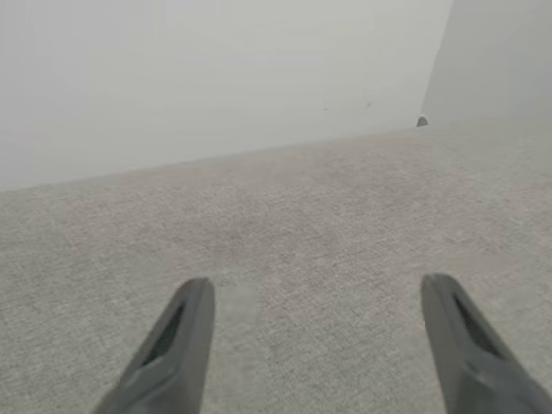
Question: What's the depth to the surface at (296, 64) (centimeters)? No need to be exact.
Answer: 56

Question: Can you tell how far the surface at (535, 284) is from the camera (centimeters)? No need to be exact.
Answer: 24

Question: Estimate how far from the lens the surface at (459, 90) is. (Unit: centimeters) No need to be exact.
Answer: 76

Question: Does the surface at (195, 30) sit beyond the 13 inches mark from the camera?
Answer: Yep

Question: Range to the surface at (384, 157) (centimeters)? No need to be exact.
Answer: 36

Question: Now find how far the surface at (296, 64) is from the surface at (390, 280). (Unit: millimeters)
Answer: 369

